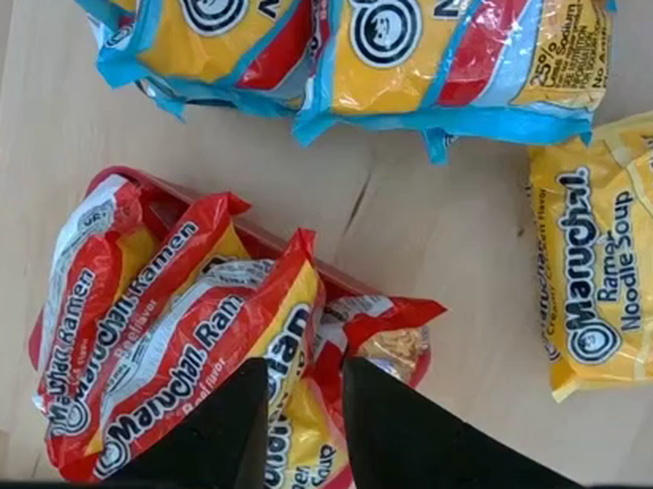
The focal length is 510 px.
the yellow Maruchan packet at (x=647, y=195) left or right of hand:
Right.
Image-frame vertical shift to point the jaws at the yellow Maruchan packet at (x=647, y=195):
Up.
